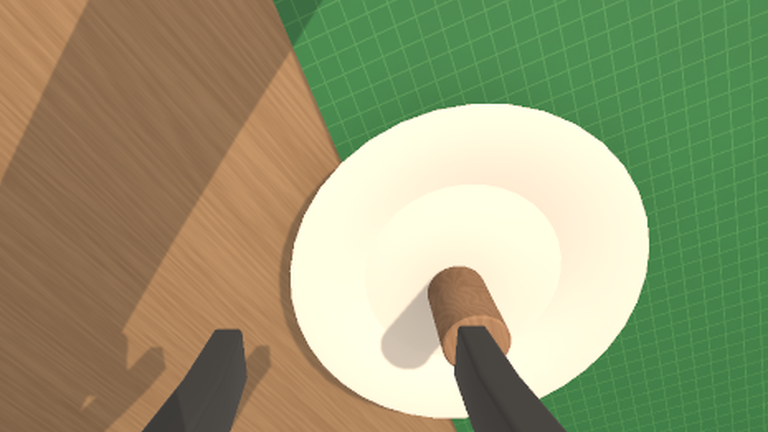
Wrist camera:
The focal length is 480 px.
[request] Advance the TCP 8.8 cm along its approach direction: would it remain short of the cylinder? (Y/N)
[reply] Y
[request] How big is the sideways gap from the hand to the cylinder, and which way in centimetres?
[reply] right: 6.3 cm
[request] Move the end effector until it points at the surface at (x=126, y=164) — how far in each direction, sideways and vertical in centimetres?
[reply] left: 13.1 cm; up: 2.1 cm
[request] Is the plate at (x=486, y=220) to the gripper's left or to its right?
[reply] right
